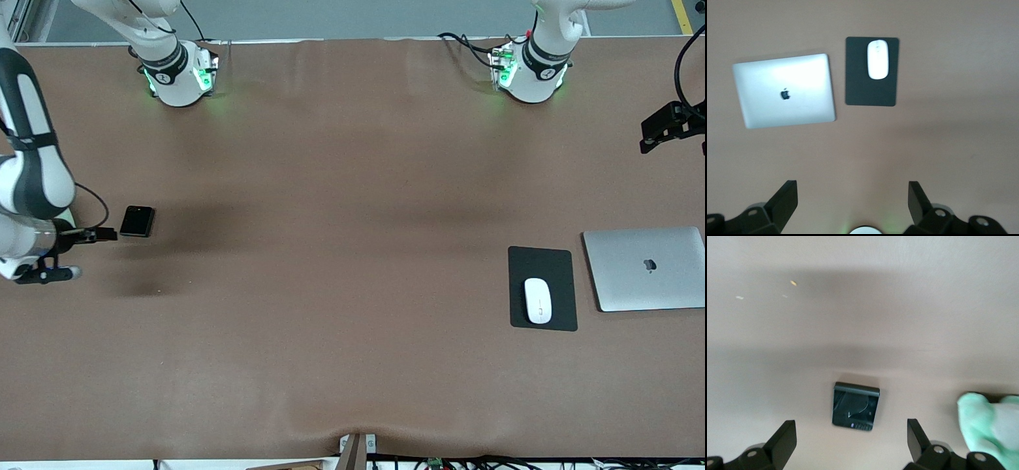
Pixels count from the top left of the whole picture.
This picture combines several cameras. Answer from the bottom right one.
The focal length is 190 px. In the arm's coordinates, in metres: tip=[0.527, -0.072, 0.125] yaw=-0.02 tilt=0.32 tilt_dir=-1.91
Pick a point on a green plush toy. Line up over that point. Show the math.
Green plush toy: pixel (989, 430)
Going straight down, the gripper lands at: (864, 358)
Offset right in the image ~ 0.157 m
Offset up in the image ~ -0.057 m
Image right, in the arm's axes = (cos(yaw), sin(yaw)) = (cos(-0.02), sin(-0.02)) = (1.000, -0.020)
Image up, in the arm's axes = (-sin(yaw), cos(yaw)) = (0.020, 1.000)
Move = offset right * image right + offset up * image up = 0.157 * (1.000, -0.020) + (-0.057) * (0.020, 1.000) = (0.156, -0.060) m
Goal = tip + move = (0.527, -0.072) + (0.156, -0.060) = (0.683, -0.132) m
Length of the move = sqrt(0.156**2 + (-0.060)**2) = 0.167 m
Lined up before moving (within 0.02 m)? 0.167 >= 0.02, so no
